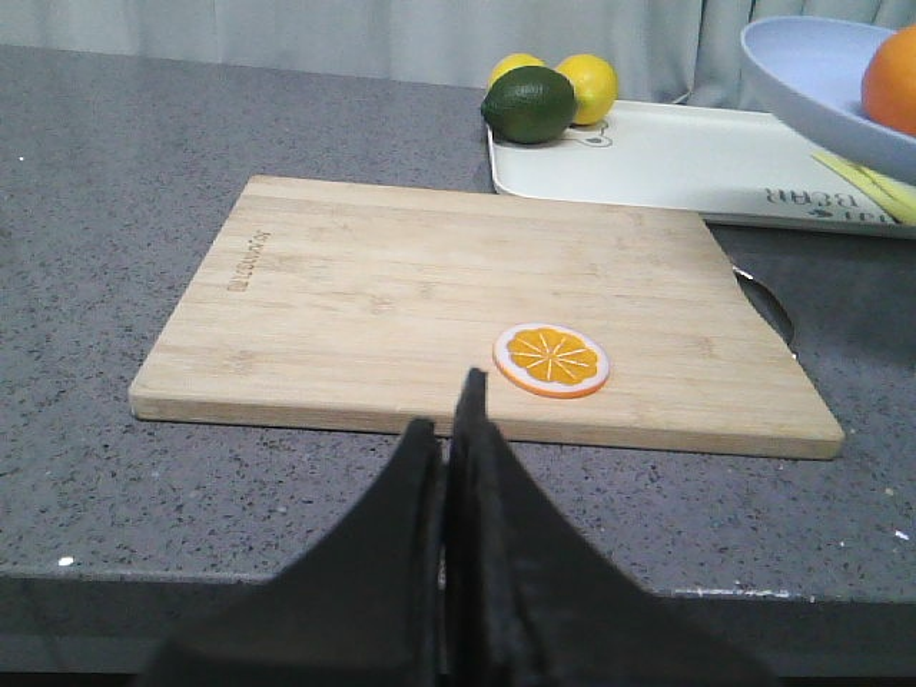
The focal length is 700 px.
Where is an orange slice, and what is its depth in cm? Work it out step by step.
Pixel: (551, 361)
Edge pixels: (495, 348), (609, 373)
Span in the image = sqrt((609 - 495)**2 + (373 - 348)**2) = 117 px
Physical span ~ 5.8 cm
Distance = focal length * physical span / span in the image = 700 * 5.8 / 117 = 34.7 cm
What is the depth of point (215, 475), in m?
0.297
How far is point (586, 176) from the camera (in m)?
0.606
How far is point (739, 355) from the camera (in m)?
0.377
